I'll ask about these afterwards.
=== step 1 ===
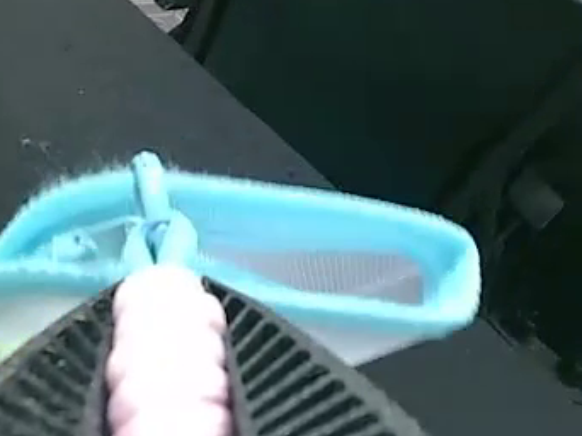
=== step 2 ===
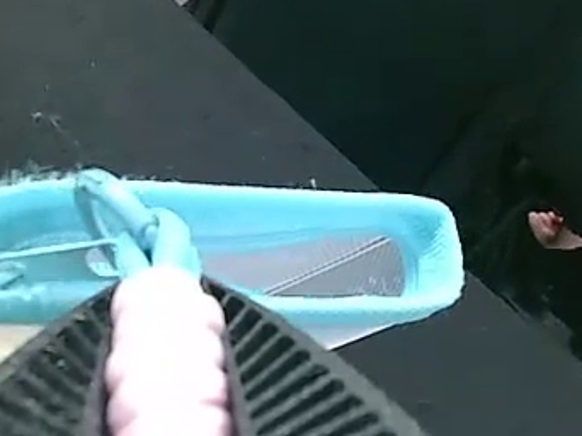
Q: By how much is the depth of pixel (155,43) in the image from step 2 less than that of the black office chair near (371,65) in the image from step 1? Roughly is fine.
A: 17 cm.
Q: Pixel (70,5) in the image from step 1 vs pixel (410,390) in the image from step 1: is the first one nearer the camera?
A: No.
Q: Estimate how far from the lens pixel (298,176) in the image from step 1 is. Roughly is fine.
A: About 55 cm.
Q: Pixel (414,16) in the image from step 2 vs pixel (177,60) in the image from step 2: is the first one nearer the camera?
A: No.
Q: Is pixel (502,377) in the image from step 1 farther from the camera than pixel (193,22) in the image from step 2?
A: No.
